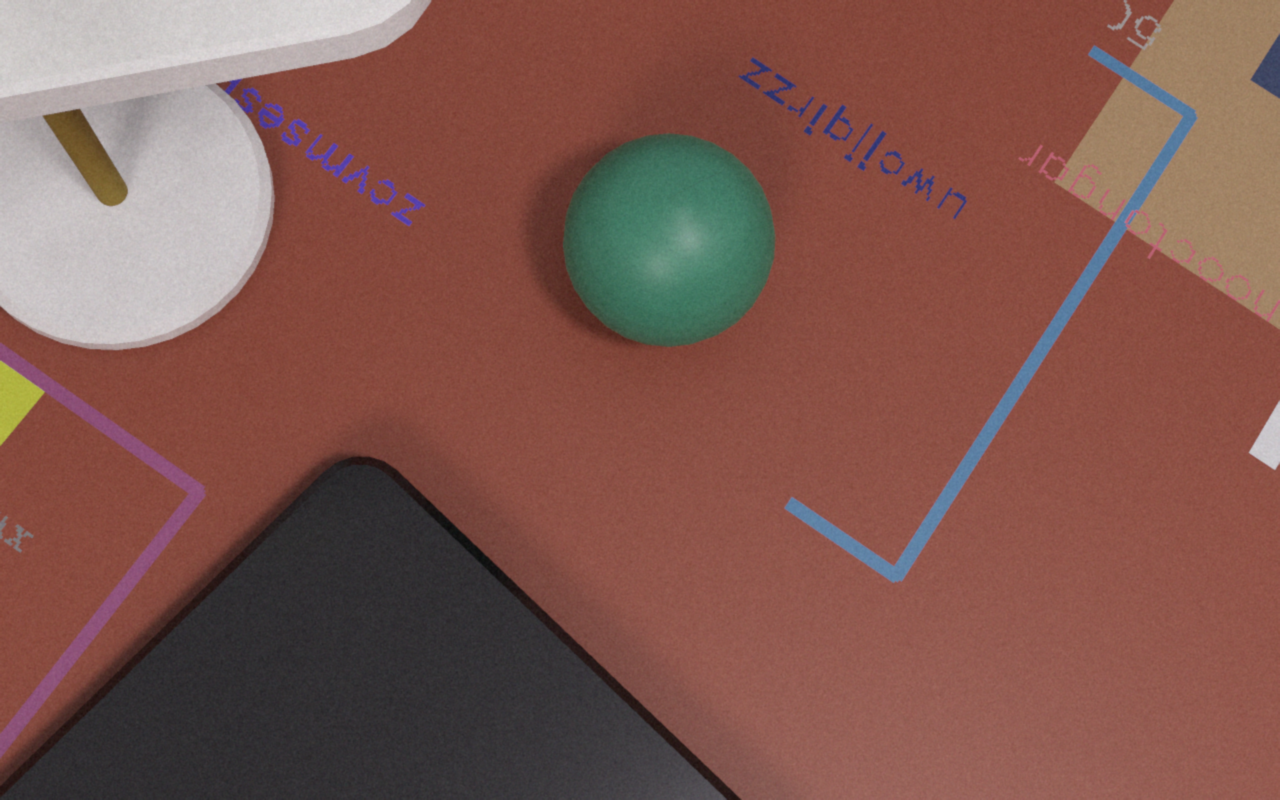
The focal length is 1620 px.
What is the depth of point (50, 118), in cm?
27.2
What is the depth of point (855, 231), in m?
0.330
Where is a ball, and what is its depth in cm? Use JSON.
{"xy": [669, 240], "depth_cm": 28.5}
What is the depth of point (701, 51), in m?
0.337
